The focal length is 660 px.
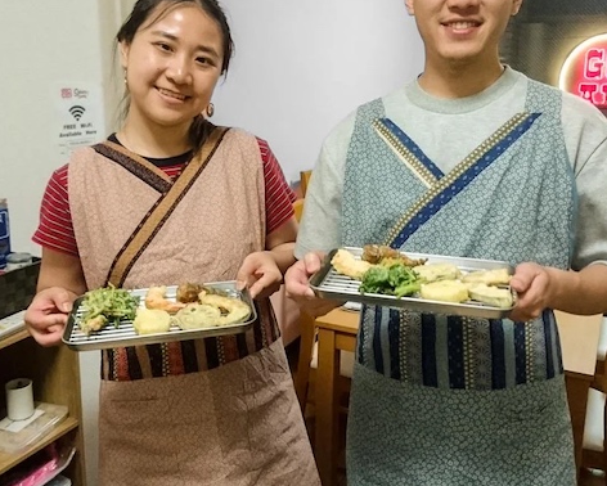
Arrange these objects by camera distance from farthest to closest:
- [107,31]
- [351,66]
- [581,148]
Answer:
1. [351,66]
2. [107,31]
3. [581,148]

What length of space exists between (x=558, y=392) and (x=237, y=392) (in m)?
0.55

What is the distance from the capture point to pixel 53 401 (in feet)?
5.60

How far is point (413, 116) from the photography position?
103 centimetres

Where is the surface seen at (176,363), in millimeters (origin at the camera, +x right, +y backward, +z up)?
(-224, -1187, -212)

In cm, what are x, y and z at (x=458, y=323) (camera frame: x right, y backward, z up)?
(23, -100, -12)

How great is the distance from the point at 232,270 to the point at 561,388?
1.91ft

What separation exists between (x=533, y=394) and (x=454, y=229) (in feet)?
0.91

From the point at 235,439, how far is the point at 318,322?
2.57 feet

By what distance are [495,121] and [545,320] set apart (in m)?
0.31

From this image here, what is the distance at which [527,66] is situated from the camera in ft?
16.1

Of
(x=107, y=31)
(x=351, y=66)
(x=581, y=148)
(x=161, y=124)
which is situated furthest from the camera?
(x=351, y=66)

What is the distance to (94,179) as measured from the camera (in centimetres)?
114

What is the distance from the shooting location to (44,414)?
1.66 m

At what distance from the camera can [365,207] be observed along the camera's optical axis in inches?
41.3

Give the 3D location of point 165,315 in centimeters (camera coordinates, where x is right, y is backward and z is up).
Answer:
(-21, -103, -11)

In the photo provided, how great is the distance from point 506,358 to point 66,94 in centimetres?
136

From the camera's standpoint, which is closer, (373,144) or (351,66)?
(373,144)

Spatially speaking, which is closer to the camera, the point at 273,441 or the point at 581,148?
the point at 581,148

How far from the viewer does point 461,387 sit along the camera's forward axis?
1.02 metres

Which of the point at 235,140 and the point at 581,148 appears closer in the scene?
the point at 581,148

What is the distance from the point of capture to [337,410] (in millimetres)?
2062

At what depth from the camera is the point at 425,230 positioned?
1.01 m
